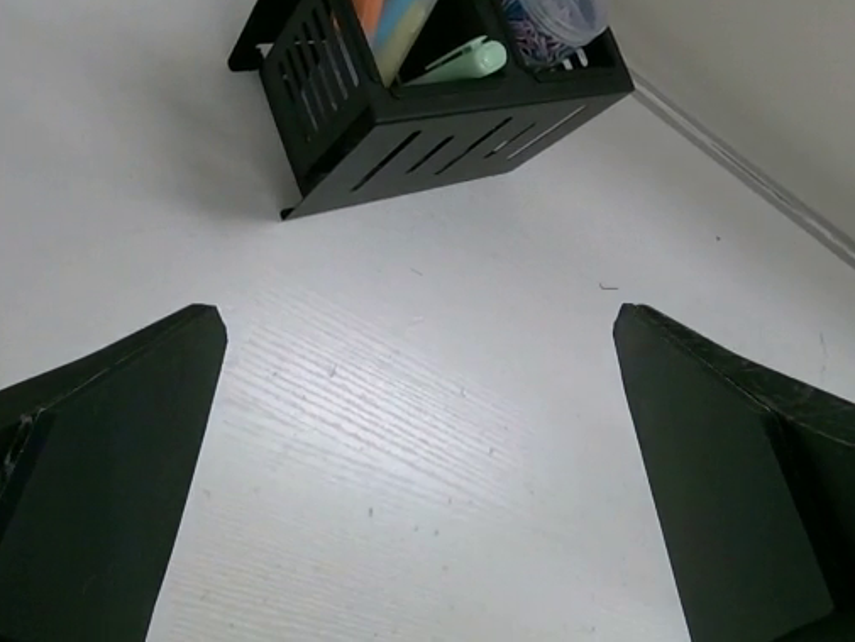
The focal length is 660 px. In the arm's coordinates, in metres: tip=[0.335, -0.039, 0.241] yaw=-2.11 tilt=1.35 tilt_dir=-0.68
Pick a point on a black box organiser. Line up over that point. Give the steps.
Black box organiser: at (364, 141)
Where the gripper would land: (191, 438)
Error right in the picture ≈ 0.038 m
Error up in the picture ≈ 0.124 m
Picture right, in the arm's axes = (cos(yaw), sin(yaw)) = (cos(-2.11), sin(-2.11)) = (-0.513, -0.858)
Picture up, in the arm's axes = (-sin(yaw), cos(yaw)) = (0.858, -0.513)
Move = error right × picture right + error up × picture up = 0.038 × (-0.513, -0.858) + 0.124 × (0.858, -0.513) = (0.087, -0.096) m
New position = tip + move = (0.335, -0.039) + (0.087, -0.096) = (0.422, -0.135) m
Distance to move = √(0.087² + (-0.096)²) = 0.130 m
Lined up to begin with (within 0.02 m)? 0.130 ≥ 0.02, so no
